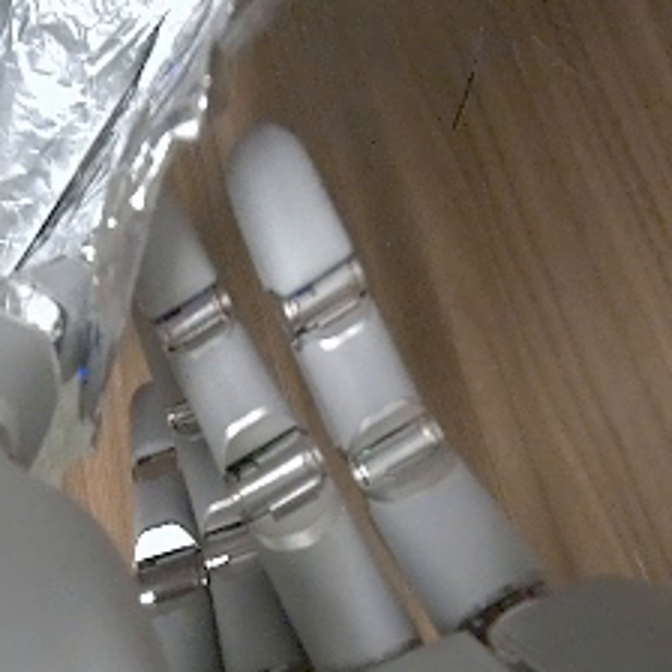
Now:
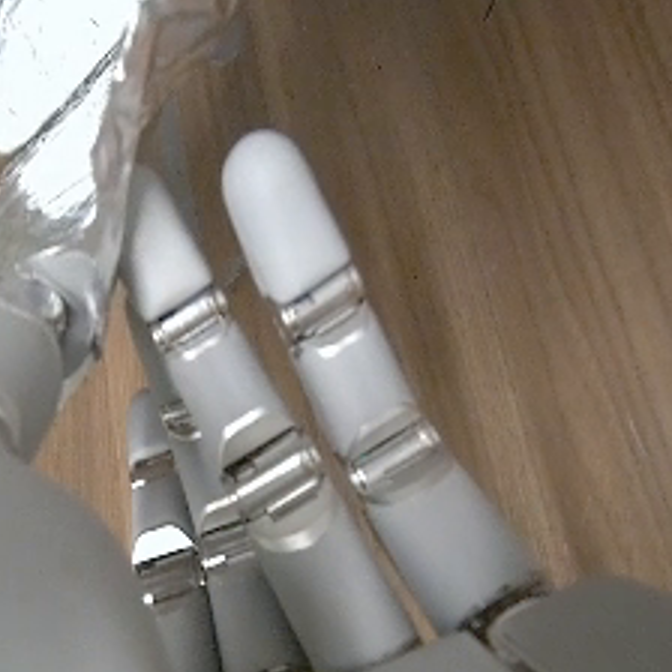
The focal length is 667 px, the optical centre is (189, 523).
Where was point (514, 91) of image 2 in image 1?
[483, 191]
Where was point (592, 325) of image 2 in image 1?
[586, 436]
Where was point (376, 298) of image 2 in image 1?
hidden
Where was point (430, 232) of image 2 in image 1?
[407, 335]
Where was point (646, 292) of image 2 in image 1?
[640, 402]
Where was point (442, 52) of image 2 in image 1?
[405, 151]
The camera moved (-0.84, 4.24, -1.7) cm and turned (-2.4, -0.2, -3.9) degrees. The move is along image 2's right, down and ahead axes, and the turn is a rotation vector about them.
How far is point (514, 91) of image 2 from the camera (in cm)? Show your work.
Match in image 1: (483, 191)
Lens distortion: small, but non-square pixels can throw off triangulation
Depth ~ 29.2 cm
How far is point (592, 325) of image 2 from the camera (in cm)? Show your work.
Match in image 1: (586, 436)
Lens distortion: small, but non-square pixels can throw off triangulation
Depth ~ 26.8 cm
